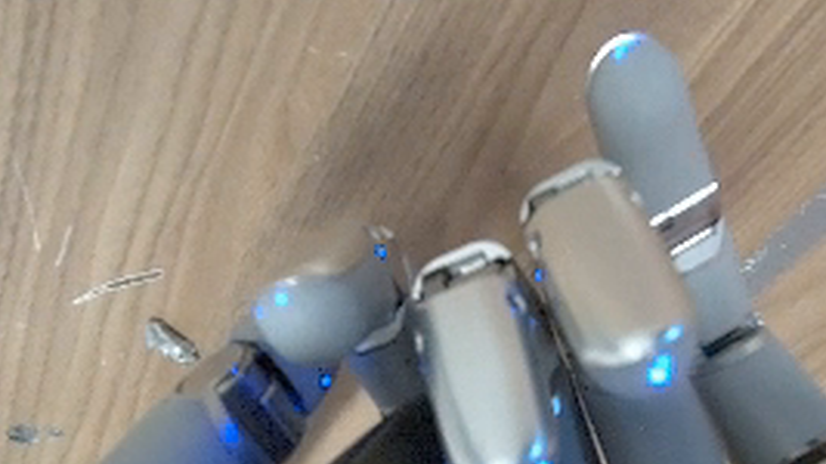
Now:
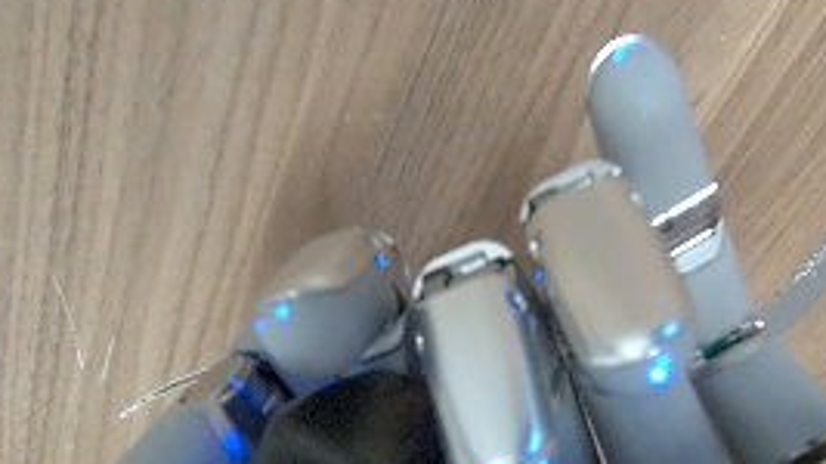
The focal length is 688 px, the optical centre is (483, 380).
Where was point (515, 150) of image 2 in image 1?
[475, 106]
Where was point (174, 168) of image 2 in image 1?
[139, 72]
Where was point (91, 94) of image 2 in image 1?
out of view
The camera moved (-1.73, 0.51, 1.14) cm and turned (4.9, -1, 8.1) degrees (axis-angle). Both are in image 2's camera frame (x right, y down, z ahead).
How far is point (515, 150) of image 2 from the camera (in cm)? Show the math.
Match in image 1: (475, 106)
Lens distortion: small, but non-square pixels can throw off triangulation
Estimated depth ≈ 19.9 cm
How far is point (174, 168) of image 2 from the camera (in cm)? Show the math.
Match in image 1: (139, 72)
Lens distortion: small, but non-square pixels can throw off triangulation
Estimated depth ≈ 18.7 cm
